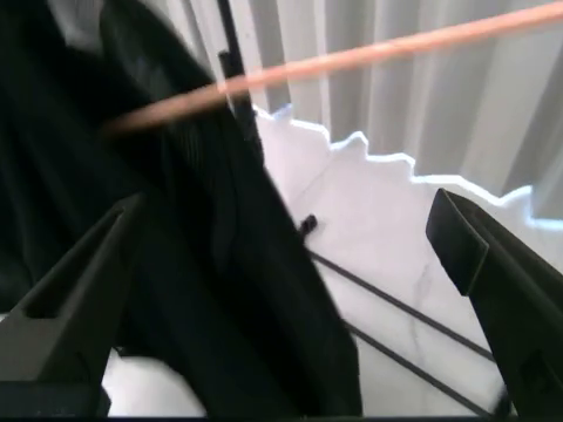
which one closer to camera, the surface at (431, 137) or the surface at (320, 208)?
surface at (431, 137)

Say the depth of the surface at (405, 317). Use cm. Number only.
112.3

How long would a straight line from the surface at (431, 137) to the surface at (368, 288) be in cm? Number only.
49.2

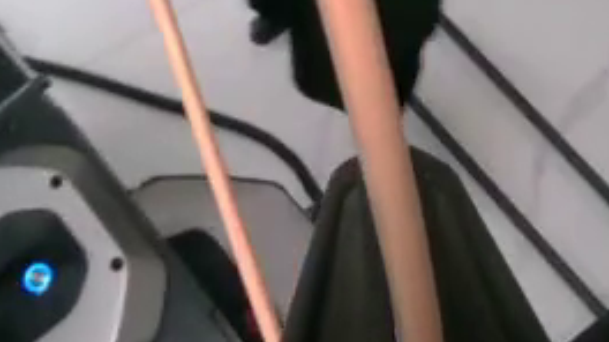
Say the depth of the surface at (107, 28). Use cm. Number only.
129.7

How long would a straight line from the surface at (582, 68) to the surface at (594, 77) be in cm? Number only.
2.5

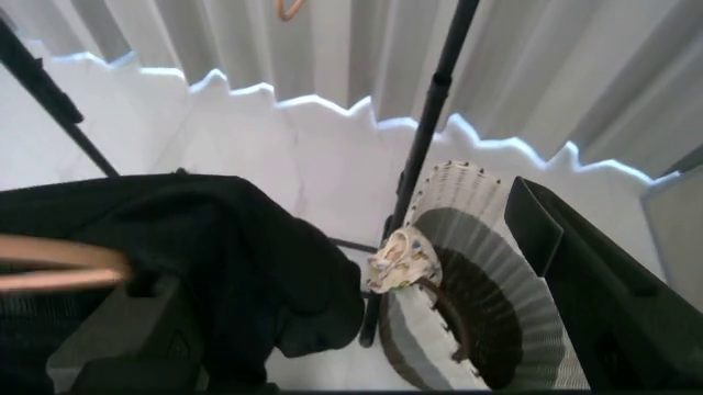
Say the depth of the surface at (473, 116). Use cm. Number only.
111.7

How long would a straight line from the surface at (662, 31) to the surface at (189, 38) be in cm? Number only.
130.4

